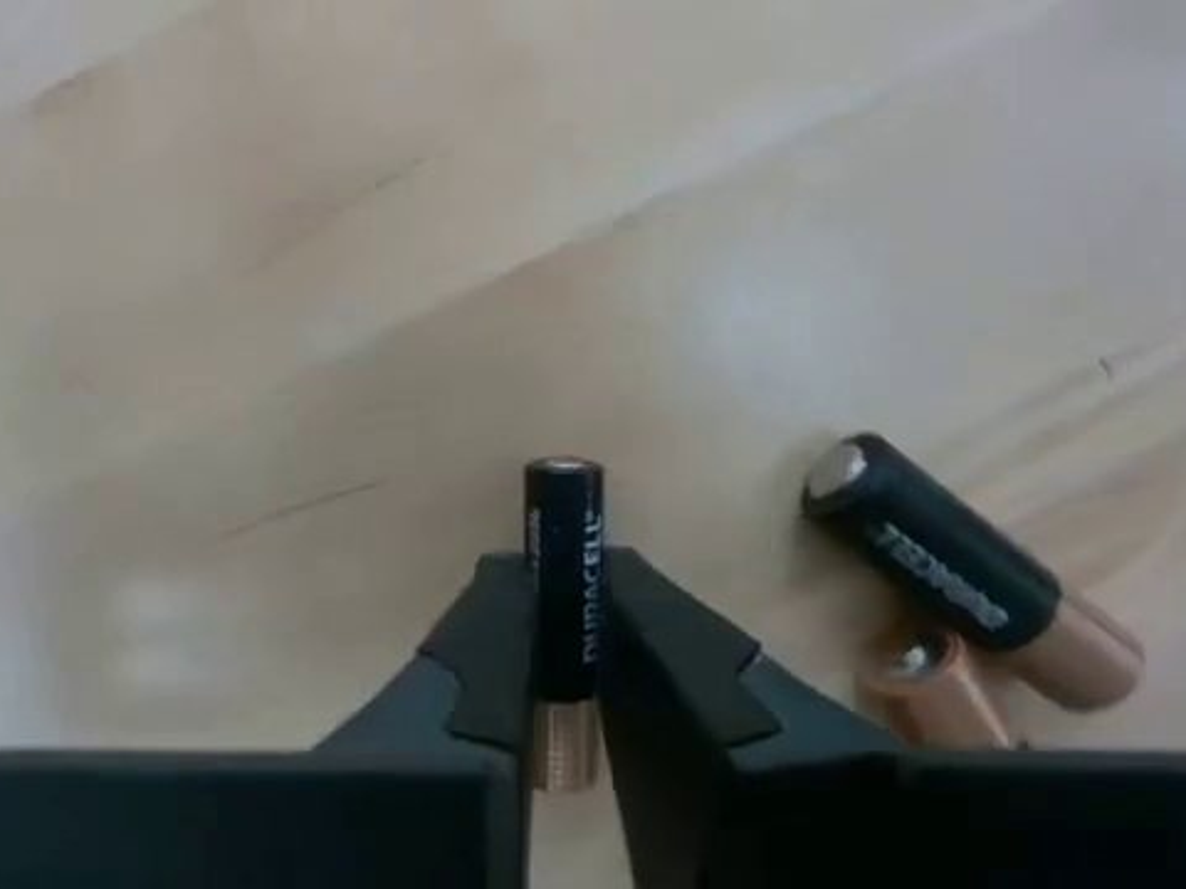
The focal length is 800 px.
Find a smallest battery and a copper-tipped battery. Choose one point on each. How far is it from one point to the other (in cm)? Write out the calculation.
Smallest battery: pixel (920, 677), depth ≈ 10.3 cm
Copper-tipped battery: pixel (562, 534), depth ≈ 9.3 cm
Gap in the image plane ≈ 5.1 cm
Depth gap = 10.3 − 9.3 = 1.0 cm
Total distance = √(gap in the image plane² + depth gap²) = √(5.1² + 1.0²) = 5.2 cm
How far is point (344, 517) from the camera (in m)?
0.101
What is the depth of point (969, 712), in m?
0.103
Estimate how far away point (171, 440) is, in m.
0.098
